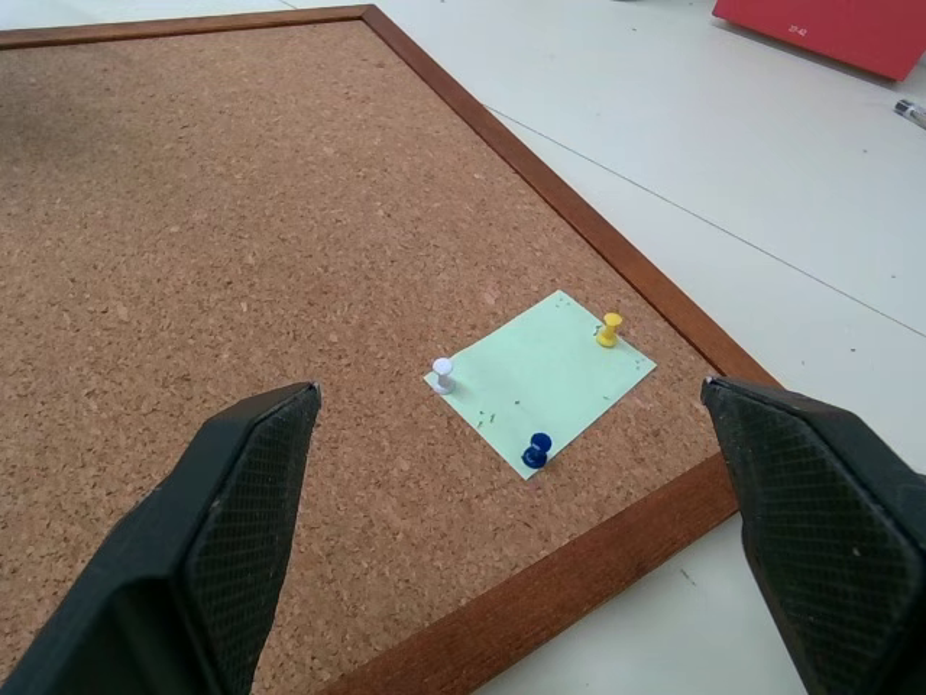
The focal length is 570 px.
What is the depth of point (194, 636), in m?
0.06
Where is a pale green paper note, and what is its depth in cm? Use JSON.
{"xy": [538, 380], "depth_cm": 20.1}
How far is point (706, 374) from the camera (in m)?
0.21
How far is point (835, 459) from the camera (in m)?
0.07
